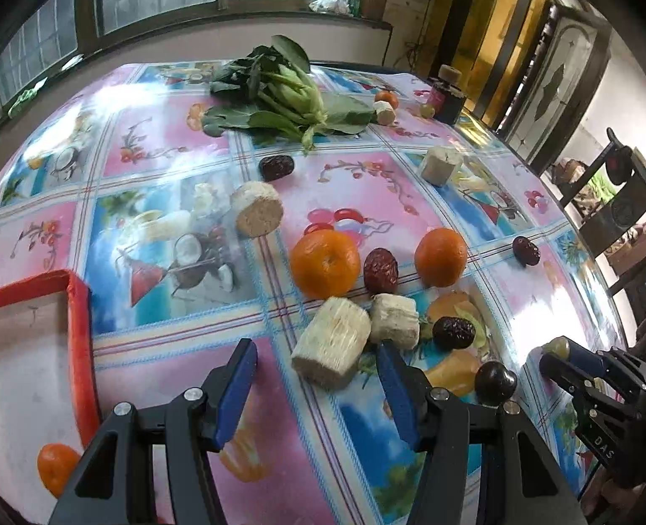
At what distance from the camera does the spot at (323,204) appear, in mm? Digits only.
176
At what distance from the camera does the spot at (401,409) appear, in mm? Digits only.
74
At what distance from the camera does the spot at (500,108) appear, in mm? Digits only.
1051
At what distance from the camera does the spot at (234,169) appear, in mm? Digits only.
186
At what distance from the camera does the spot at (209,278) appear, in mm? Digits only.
134
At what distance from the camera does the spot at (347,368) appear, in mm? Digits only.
99
